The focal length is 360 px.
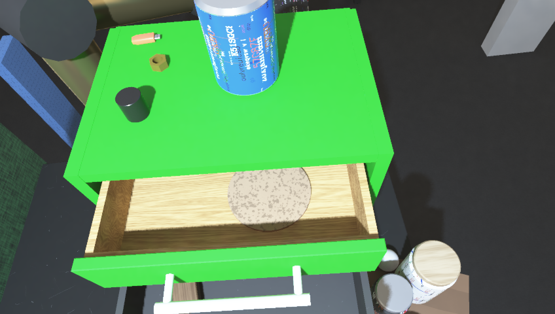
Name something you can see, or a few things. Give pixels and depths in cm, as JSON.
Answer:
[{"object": "jar", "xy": [391, 294], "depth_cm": 58.3}, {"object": "plug", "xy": [144, 38], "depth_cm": 45.2}, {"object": "nut", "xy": [158, 63], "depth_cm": 42.3}]

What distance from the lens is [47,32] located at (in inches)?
17.69

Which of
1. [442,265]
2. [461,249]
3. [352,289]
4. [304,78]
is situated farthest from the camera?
[461,249]

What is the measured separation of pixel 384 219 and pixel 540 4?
2010mm

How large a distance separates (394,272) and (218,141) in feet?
1.658

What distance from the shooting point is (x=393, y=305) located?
57.4cm

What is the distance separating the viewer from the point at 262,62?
1.194ft

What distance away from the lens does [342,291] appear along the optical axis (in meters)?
0.441

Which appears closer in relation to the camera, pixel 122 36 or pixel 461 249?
pixel 122 36

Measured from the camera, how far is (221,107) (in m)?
0.394

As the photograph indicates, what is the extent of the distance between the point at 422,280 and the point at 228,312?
0.326 meters

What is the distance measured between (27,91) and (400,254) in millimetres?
1319

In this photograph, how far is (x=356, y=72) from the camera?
16.12 inches

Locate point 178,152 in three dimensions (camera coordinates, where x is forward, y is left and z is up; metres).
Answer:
(0.365, 0.101, 0.004)

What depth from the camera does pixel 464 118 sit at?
6.749 ft

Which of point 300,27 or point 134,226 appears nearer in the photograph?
point 134,226

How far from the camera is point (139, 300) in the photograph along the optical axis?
0.436 m

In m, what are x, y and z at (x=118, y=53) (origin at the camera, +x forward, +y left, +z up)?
(0.451, 0.201, 0.130)
